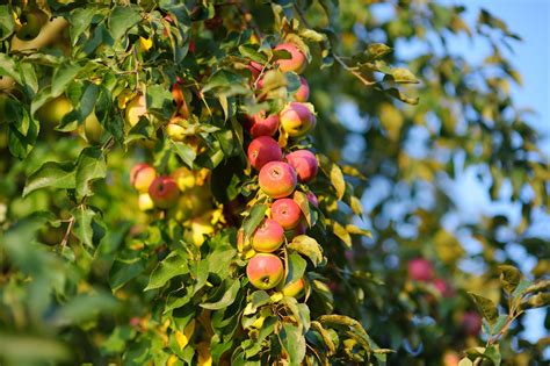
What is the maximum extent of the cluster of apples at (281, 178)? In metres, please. 0.36 m.
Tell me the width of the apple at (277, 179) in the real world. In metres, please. Something like 0.05 m.
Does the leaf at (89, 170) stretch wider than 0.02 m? yes
